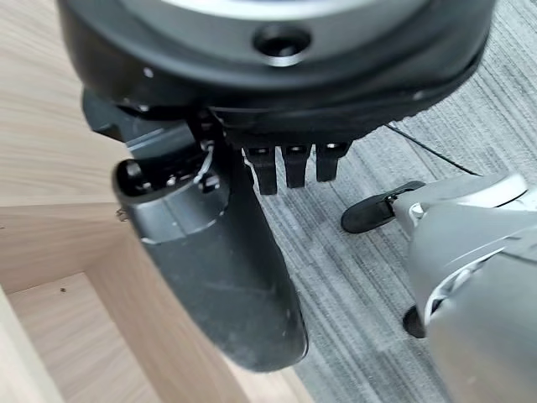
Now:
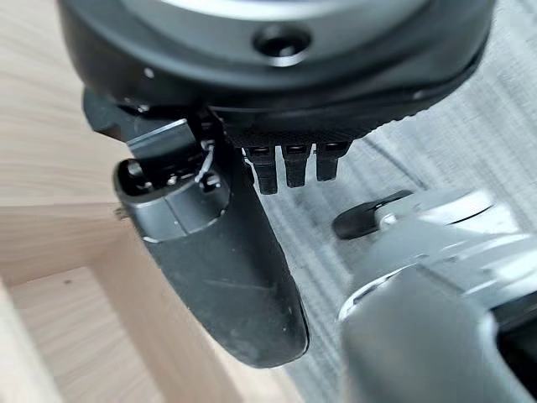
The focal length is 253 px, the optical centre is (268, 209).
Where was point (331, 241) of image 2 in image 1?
[340, 235]
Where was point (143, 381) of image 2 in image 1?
[146, 392]
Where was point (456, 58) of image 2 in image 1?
on the gripper
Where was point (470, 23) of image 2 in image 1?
on the gripper
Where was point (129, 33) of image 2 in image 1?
on the gripper
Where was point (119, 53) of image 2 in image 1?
on the gripper
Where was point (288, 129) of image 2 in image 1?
on the gripper
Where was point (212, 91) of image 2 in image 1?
on the gripper
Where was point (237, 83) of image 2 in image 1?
on the gripper
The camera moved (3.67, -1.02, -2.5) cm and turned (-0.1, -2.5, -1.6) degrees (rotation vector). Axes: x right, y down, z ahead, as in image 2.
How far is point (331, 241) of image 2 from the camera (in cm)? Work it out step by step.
Same point in image 1: (340, 235)
Lens distortion: small
Corrected for the turn = (340, 235) rotated by (0.1, 2.5, 1.6) degrees = (351, 237)
Shift in x = 351 - 331 = 20 px
Pixels from centre = 351 - 268 = 83 px
Depth = (focal length * move right - pixels from centre * move ahead) / shift = (253 * 3.67 - 83 * (-2.5)) / 20 = (928.51 - (-207.5)) / 20 = 1136.01 / 20 = 56.8 cm
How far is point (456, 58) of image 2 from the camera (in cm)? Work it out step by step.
Same point in image 1: it moves with the camera, so can't triangulate
Depth by eye ~ 4.5 cm
